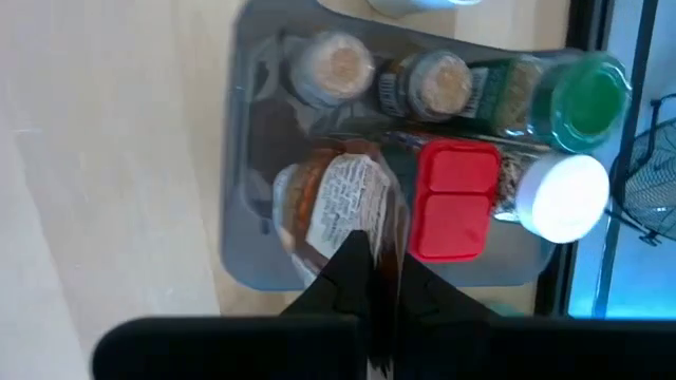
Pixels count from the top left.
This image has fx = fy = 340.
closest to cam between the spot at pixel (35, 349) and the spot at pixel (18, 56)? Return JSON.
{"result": "spot at pixel (18, 56)"}
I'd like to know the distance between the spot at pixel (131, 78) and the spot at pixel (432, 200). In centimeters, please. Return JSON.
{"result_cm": 18.7}
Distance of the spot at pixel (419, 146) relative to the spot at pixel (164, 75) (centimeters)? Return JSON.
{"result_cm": 15.7}
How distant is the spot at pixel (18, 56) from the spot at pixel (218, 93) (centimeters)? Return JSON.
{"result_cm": 10.4}
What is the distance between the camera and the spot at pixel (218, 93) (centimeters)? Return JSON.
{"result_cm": 21.7}
